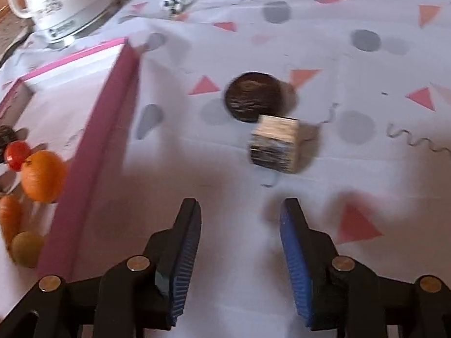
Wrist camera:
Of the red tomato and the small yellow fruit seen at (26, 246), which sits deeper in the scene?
The red tomato.
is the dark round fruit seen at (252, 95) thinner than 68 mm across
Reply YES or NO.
YES.
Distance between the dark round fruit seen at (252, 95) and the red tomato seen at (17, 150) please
217 mm.
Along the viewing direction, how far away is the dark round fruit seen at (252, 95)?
211 mm.
